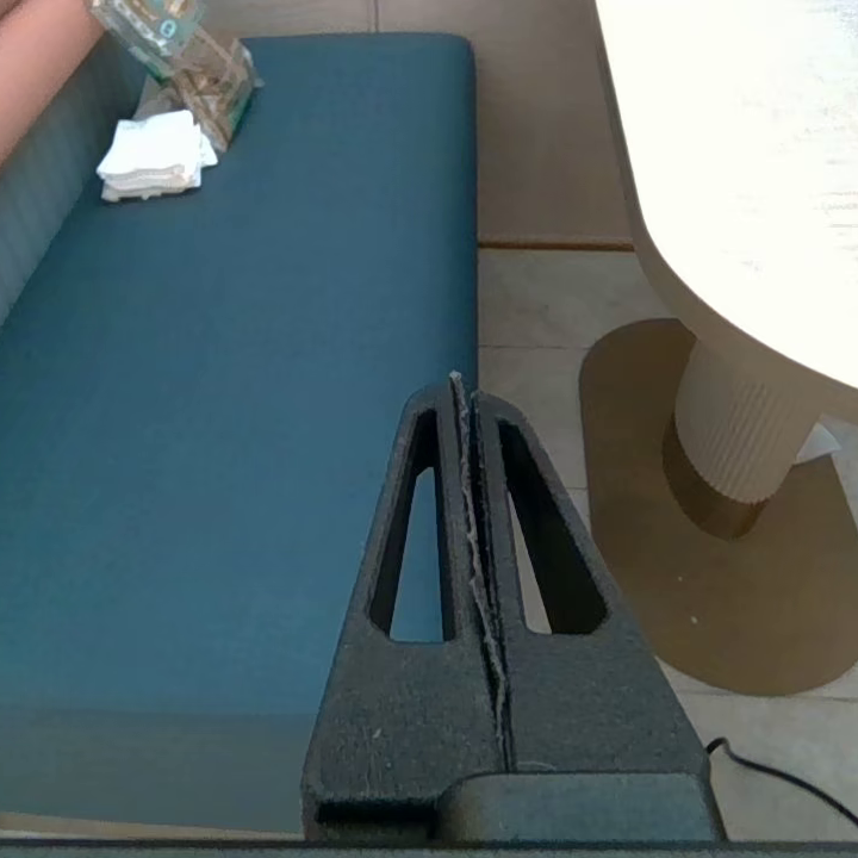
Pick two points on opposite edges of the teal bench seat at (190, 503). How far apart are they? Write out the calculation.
True span ≈ 127.6 cm
Endpoints: (6, 812), (466, 45)
Span in pixels = √((466 - 6)² + (812 - 45)²) = 894 px
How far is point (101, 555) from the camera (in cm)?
65.5
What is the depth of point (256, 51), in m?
1.289
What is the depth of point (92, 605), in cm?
62.6
